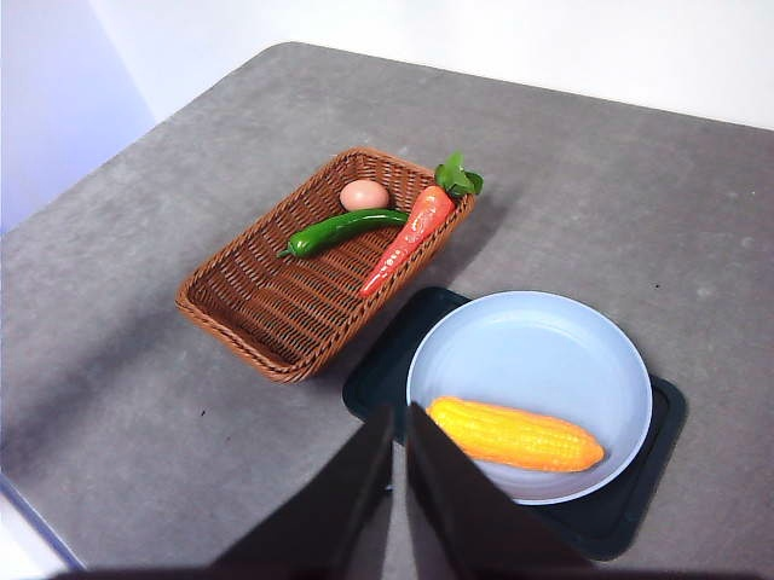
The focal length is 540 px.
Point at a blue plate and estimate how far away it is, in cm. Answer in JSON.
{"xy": [531, 349], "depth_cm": 50.7}
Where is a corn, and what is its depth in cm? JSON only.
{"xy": [517, 435], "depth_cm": 41.6}
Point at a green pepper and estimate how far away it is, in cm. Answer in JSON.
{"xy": [342, 230], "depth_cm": 61.2}
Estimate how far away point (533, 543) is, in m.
0.069
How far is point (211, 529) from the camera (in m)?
0.453
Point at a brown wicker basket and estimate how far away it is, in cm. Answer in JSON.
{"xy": [267, 307], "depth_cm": 58.9}
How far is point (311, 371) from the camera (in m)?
0.470
